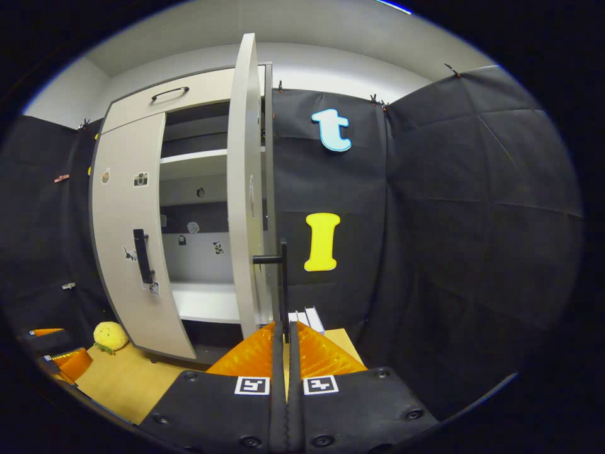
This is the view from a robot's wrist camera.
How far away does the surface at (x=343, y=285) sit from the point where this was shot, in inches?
Approximately 34.6 in.
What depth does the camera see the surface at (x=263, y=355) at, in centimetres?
8.5 cm or so.
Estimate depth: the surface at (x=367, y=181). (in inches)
Depth: 33.1 in.
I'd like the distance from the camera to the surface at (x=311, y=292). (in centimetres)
Roughly 86.3 cm from the viewpoint.
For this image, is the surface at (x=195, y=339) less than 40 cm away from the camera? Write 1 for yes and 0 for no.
0
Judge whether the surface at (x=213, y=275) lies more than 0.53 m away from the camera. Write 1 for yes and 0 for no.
1
